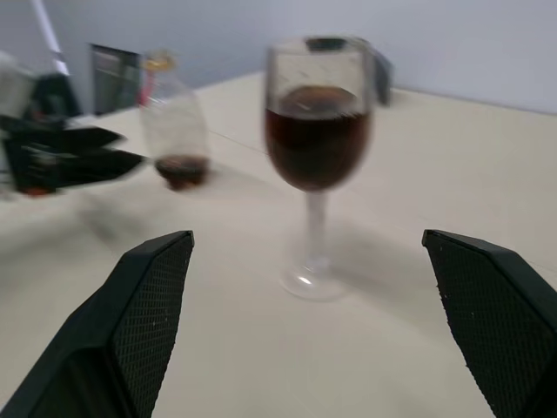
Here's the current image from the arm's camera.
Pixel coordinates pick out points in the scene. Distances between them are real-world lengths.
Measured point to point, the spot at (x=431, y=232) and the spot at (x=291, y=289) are seven inches apart.
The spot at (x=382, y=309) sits ten inches from the camera.
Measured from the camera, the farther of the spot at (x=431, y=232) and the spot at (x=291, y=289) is the spot at (x=291, y=289).
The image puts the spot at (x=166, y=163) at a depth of sixteen inches.
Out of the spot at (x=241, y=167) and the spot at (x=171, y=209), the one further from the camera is the spot at (x=241, y=167).
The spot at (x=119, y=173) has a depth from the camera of thirteen inches.
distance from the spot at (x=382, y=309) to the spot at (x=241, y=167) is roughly ten inches
